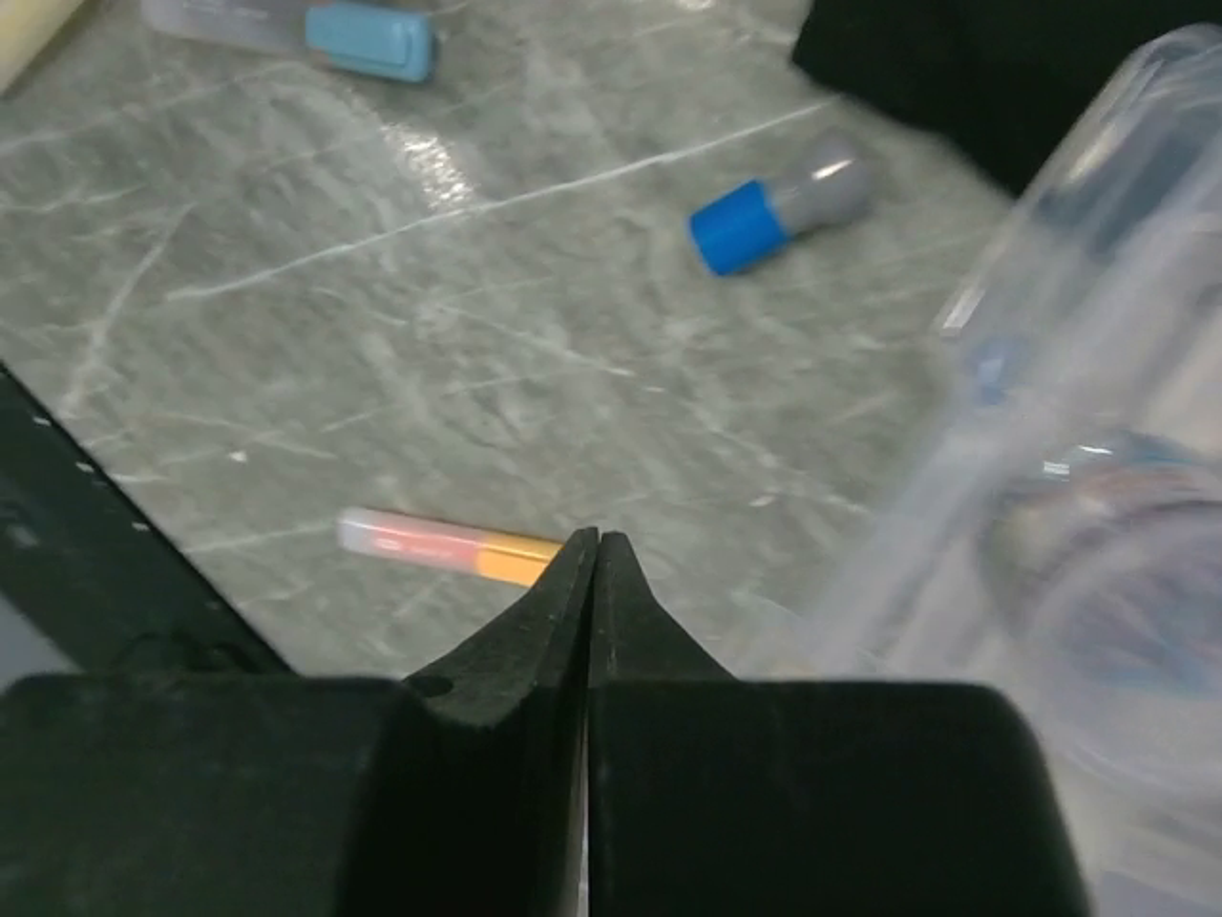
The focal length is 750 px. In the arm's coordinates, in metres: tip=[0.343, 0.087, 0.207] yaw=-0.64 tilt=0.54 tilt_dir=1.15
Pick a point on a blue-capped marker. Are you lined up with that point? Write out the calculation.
Blue-capped marker: pixel (825, 190)
Spot straight below the gripper: (676, 348)
Error right in the picture ≈ 0.055 m
Error up in the picture ≈ 0.066 m
Picture right, in the arm's axes = (cos(yaw), sin(yaw)) = (cos(-0.64), sin(-0.64)) = (0.802, -0.597)
Picture up, in the arm's axes = (-sin(yaw), cos(yaw)) = (0.597, 0.802)
Move = error right · picture right + error up · picture up = 0.055 · (0.802, -0.597) + 0.066 · (0.597, 0.802) = (0.084, 0.020) m
New position = tip + move = (0.343, 0.087) + (0.084, 0.020) = (0.427, 0.107) m
Length of the move = √(0.084² + 0.020²) = 0.086 m
Lined up (within 0.02 m)? 0.086 ≥ 0.02, so no
